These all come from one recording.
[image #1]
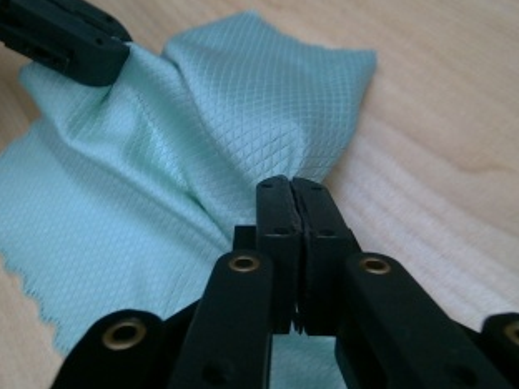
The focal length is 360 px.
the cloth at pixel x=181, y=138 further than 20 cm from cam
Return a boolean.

False

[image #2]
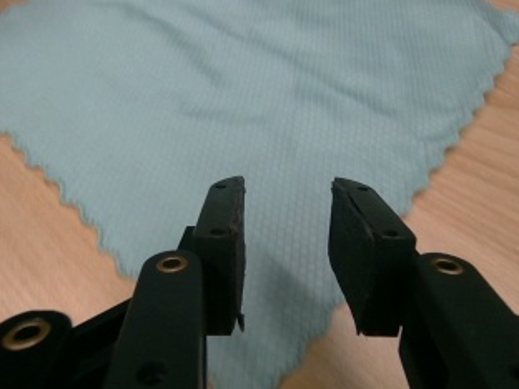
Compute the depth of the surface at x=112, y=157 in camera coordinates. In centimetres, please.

15.6 cm

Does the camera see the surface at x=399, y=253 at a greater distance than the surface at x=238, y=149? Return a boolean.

False

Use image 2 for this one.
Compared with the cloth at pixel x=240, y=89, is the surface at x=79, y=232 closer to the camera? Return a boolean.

True

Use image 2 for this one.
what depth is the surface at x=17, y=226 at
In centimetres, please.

14.0 cm

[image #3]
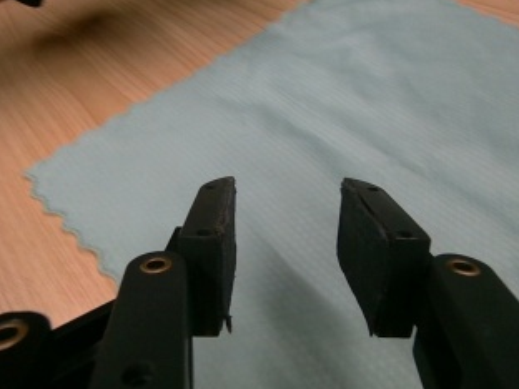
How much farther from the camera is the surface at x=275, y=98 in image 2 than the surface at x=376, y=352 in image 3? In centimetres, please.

5.9 cm

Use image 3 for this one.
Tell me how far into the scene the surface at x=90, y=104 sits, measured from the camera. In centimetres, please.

19.4 cm

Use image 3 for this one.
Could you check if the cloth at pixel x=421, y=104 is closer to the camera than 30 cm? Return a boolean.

True

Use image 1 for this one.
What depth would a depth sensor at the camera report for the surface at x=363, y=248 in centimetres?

13.5 cm

